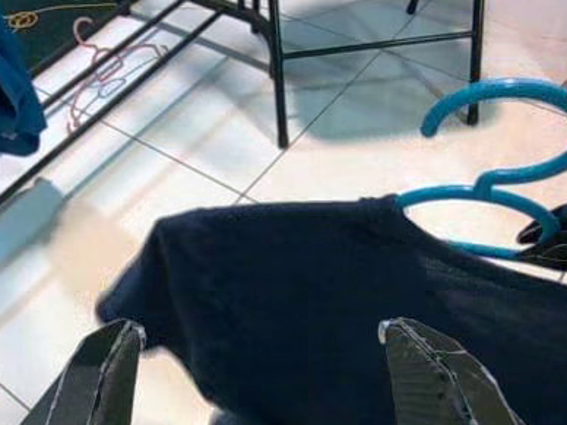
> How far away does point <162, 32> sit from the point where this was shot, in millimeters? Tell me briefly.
From the viewpoint of this photo, point <162, 32> is 1413 millimeters away.
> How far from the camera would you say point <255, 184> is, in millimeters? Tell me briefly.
Measured from the camera, point <255, 184> is 1124 millimeters away.
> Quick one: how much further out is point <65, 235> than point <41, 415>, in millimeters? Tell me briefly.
The difference in camera distance, point <65, 235> minus point <41, 415>, is 954 millimeters.
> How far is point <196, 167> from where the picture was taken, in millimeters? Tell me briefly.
The camera is separated from point <196, 167> by 1147 millimeters.
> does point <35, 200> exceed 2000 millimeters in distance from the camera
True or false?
false
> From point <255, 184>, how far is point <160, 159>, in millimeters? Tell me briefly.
A straight line from point <255, 184> to point <160, 159> would be 199 millimeters long.
